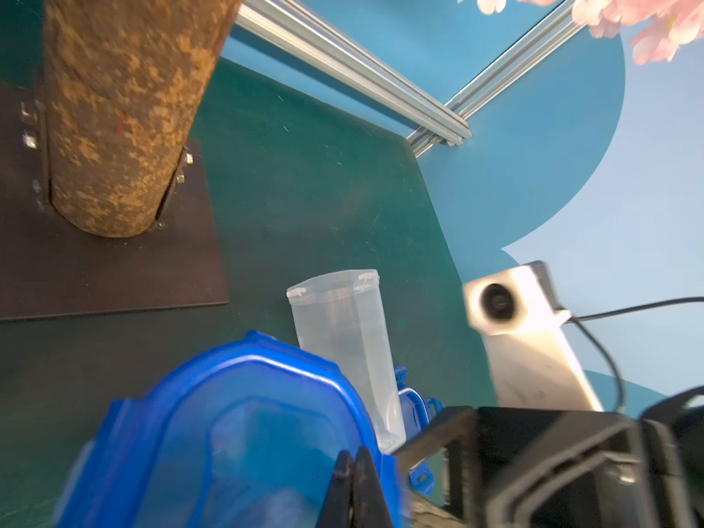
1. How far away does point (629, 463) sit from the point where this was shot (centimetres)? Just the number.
11.6
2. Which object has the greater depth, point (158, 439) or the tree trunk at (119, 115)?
tree trunk at (119, 115)
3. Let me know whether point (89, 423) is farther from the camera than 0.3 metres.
No
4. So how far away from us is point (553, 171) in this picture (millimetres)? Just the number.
483
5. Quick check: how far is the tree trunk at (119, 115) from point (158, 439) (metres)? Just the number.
0.114
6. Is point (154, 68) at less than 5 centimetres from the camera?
No
